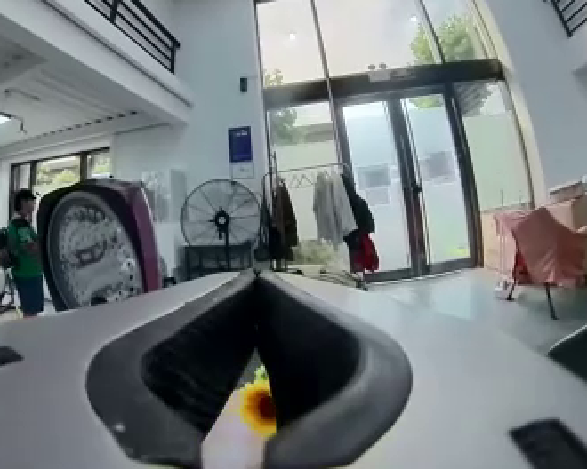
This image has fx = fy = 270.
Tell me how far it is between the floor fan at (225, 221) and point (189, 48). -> approx. 2.655 m
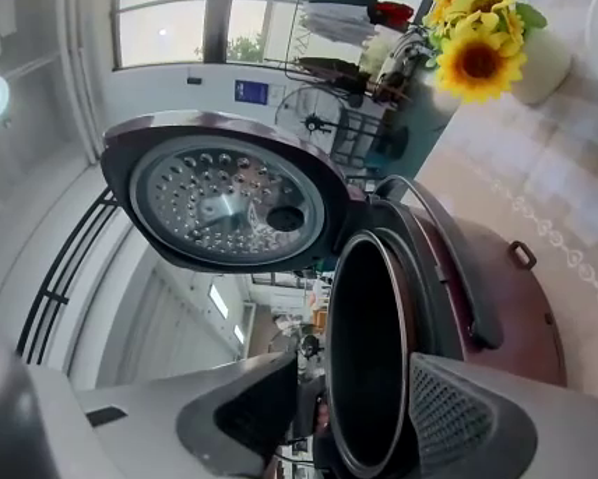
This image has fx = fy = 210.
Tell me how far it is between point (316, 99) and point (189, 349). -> approx. 4.130 m
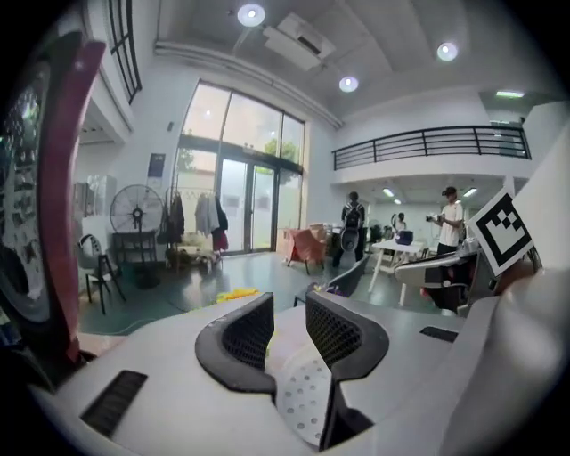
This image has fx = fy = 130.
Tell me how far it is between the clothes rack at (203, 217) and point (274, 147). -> approx. 2.737 m
